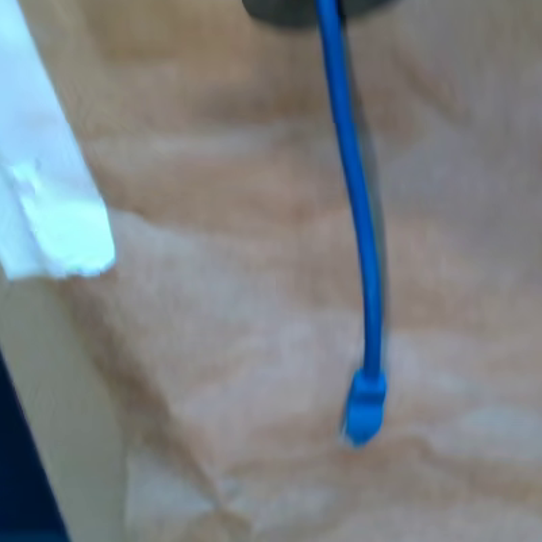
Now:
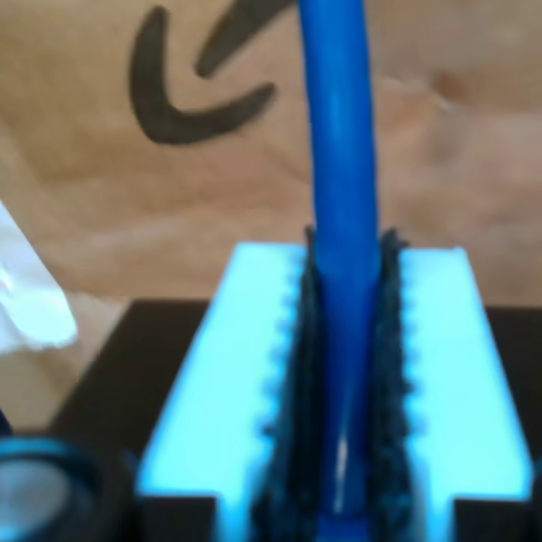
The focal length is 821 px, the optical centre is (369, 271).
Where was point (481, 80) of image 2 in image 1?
out of view
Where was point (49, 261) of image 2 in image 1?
[93, 164]
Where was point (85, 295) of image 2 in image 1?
[132, 215]
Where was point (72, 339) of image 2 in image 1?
[106, 268]
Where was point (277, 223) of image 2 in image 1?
[385, 152]
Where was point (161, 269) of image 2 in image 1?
[230, 193]
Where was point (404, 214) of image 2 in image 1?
out of view
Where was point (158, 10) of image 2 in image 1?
out of view
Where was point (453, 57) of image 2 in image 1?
out of view
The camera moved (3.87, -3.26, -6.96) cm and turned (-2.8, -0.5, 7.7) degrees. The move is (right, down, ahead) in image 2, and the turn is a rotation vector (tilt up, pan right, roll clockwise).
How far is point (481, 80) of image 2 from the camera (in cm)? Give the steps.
Same point in image 1: out of view, so can't triangulate
Depth ≈ 30.6 cm
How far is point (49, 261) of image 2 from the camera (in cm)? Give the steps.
Same point in image 1: (93, 164)
Lens distortion: small
With the camera's turn undone = (93, 164) rotated by (2.8, 0.5, -7.7) degrees = (85, 161)
Disparity in y = 161 - 261 = -100 px
Pixels from centre = 161 - 271 = -110 px
Depth = (focal length · move down - pixels from centre · move ahead) / disparity = (821 · (-3.26) - (-110) · (-6.96)) / (-100) = (-2676.46 - 765.6) / (-100) = -3442.06 / (-100) = 34.4 cm
